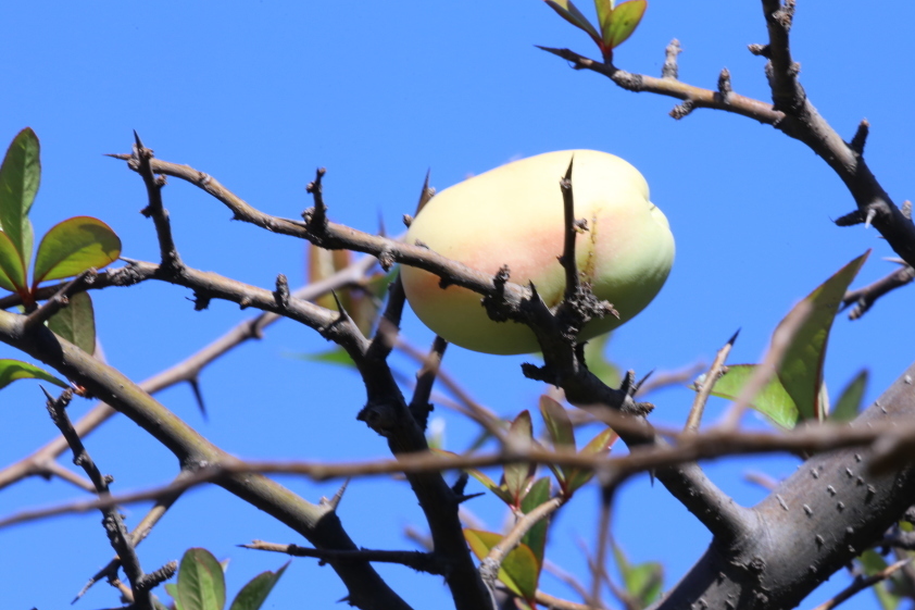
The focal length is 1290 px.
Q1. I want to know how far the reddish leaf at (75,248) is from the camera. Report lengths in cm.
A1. 31.4 cm

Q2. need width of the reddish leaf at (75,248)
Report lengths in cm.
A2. 1.3 cm

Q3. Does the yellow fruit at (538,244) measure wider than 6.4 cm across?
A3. No

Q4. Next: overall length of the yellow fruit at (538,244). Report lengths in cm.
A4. 6.6 cm

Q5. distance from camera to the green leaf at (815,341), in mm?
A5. 363 mm

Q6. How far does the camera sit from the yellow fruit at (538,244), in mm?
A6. 314 mm

